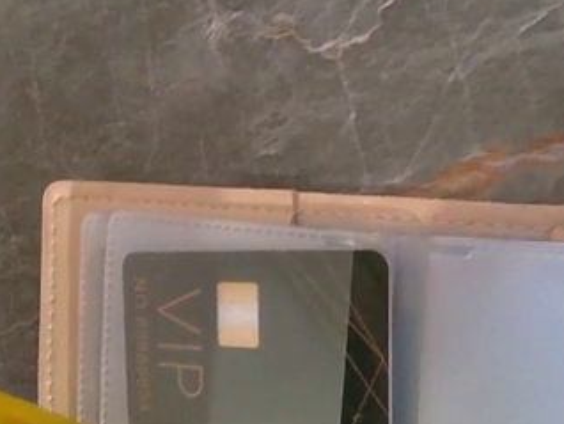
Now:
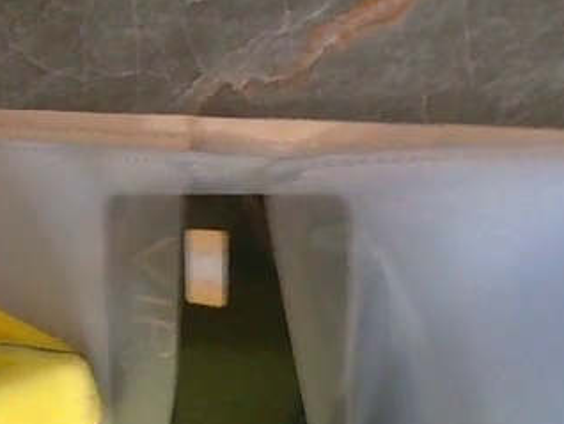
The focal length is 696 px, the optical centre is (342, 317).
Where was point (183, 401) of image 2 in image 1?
moved
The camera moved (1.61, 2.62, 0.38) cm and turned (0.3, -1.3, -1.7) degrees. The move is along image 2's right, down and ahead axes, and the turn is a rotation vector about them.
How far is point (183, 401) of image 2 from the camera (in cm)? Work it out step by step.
In image 1: it moved, so can't triangulate
Estimated depth ≈ 11.3 cm
